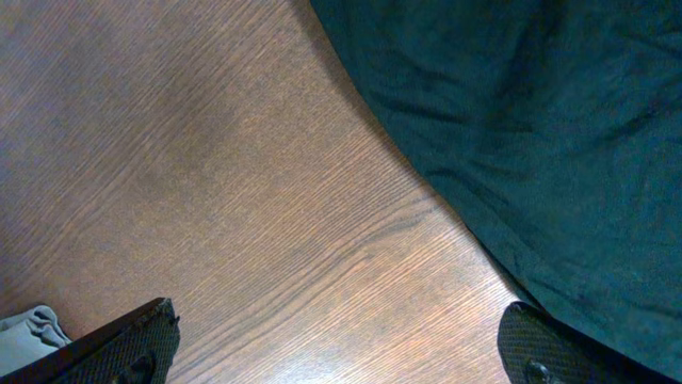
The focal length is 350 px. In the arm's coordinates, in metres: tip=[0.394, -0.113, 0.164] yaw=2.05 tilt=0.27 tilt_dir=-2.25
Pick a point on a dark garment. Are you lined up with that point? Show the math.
Dark garment: at (519, 90)
Going straight down, the gripper lands at: (364, 195)
Error right in the image ≈ 0.105 m
Error up in the image ≈ 0.077 m
Image right, in the arm's axes = (cos(yaw), sin(yaw)) = (cos(2.05), sin(2.05)) = (-0.461, 0.887)
Image up, in the arm's axes = (-sin(yaw), cos(yaw)) = (-0.887, -0.461)
Move = error right × image right + error up × image up = 0.105 × (-0.461, 0.887) + 0.077 × (-0.887, -0.461) = (-0.117, 0.058) m
Goal = tip + move = (0.394, -0.113) + (-0.117, 0.058) = (0.277, -0.055) m
Distance to move = √((-0.117)² + 0.058²) = 0.131 m
Lined up (within 0.02 m)? 0.131 ≥ 0.02, so no
